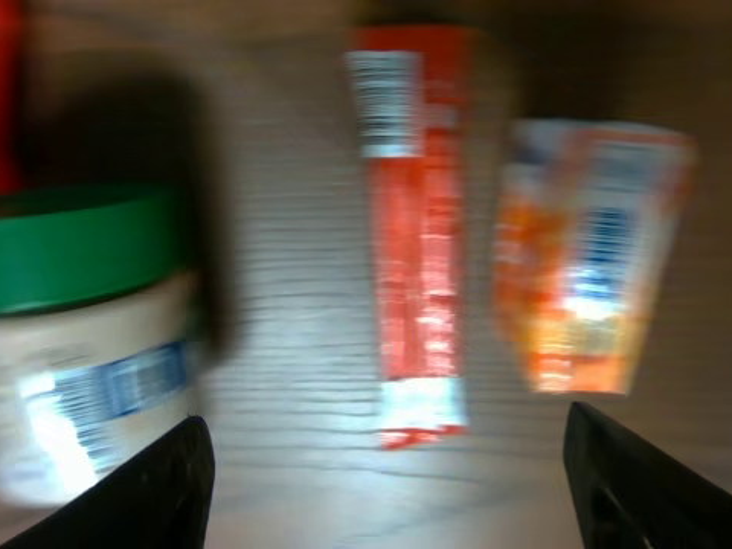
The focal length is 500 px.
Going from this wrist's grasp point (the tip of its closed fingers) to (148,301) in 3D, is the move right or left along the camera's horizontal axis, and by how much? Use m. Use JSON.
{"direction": "left", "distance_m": 0.062}

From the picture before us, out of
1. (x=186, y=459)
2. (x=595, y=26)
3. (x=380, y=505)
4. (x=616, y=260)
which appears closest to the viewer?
(x=186, y=459)

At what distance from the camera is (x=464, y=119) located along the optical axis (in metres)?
0.167

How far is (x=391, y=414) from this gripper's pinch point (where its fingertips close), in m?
0.100

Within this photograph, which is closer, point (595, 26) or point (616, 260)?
point (616, 260)

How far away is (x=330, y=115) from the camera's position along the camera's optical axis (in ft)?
0.550

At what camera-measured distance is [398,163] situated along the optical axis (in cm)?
16.0

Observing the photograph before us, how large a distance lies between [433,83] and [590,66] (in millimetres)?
53

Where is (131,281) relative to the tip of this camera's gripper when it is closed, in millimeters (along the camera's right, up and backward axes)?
(-65, 33, -39)

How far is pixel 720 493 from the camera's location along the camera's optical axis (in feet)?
0.199

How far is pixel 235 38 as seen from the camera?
0.528 feet

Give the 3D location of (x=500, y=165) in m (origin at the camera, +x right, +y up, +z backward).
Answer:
(0.047, 0.038, -0.171)

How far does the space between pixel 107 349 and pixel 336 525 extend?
0.466 feet

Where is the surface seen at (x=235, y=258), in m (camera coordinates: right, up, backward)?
(-0.048, 0.006, -0.185)

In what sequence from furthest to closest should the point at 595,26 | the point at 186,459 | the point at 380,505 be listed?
the point at 380,505 → the point at 595,26 → the point at 186,459

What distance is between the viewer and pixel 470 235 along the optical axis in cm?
17.9

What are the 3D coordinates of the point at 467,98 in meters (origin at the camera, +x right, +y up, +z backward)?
(0.034, 0.059, -0.165)

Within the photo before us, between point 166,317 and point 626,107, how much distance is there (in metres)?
0.162

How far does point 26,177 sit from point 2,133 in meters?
0.019

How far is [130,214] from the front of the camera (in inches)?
5.23

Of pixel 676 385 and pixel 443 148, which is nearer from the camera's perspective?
pixel 443 148

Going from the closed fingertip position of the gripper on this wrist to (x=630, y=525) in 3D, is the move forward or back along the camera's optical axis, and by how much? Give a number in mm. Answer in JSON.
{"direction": "back", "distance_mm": 19}

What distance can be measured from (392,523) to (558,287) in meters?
0.147

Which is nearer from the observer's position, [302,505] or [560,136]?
[560,136]

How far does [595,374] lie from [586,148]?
0.206ft

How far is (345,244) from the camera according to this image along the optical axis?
182 millimetres

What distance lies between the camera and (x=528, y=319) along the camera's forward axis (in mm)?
142
